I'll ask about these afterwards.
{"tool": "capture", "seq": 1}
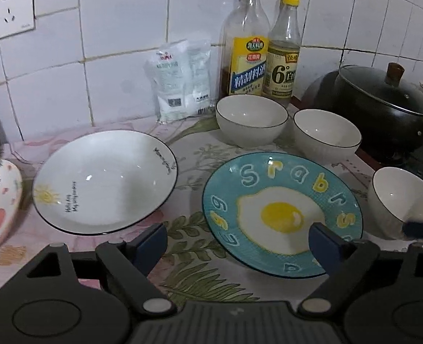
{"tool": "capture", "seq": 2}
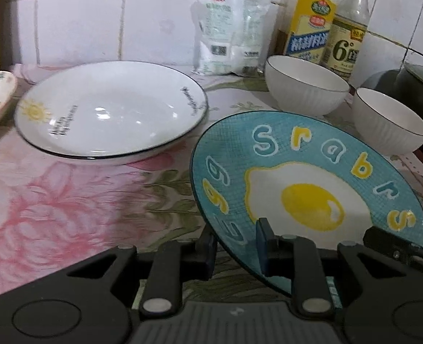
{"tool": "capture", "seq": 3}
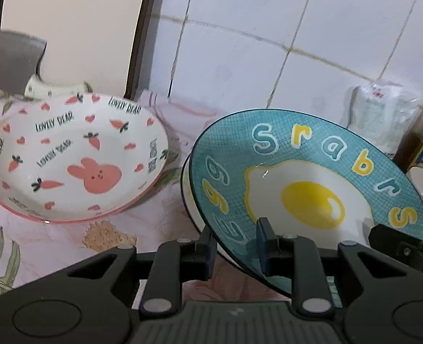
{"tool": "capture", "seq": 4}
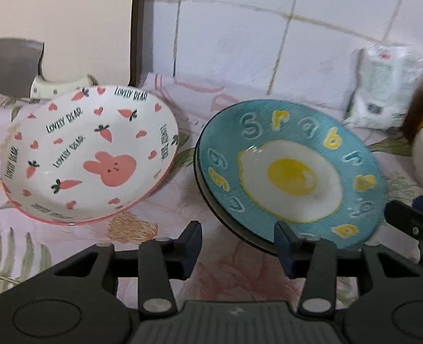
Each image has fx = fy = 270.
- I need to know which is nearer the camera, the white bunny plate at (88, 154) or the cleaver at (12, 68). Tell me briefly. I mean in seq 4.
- Going with the white bunny plate.
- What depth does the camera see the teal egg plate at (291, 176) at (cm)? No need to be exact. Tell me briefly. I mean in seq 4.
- That's 27 cm.
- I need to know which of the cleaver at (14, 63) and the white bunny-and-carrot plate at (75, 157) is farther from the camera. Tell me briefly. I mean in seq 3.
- It's the cleaver.
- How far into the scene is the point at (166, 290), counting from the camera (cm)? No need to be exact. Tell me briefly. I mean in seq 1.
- Its depth is about 25 cm.
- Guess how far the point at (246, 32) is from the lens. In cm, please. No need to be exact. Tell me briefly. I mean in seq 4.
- Somewhere near 34 cm.
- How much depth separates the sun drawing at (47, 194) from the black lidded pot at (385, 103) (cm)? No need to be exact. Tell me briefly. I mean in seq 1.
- 10 cm farther.
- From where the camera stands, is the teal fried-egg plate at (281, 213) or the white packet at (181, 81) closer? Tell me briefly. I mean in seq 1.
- The teal fried-egg plate is closest.
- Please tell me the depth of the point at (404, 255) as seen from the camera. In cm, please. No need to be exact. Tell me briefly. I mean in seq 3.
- It's about 14 cm away.
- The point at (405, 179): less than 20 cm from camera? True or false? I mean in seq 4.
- False
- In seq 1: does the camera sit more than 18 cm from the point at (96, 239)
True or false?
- True
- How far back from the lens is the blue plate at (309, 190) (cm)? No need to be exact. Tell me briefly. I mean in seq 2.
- 22 cm from the camera.
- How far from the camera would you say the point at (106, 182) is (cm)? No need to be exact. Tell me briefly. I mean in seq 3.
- 25 cm from the camera.
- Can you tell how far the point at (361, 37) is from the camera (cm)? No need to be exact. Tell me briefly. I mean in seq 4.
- That's 31 cm.
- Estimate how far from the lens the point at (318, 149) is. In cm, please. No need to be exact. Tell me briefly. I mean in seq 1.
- Its depth is about 38 cm.
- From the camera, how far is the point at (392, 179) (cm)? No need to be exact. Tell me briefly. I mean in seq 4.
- I'd say 31 cm.
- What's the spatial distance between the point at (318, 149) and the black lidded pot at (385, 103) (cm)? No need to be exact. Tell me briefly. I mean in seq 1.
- 19 cm
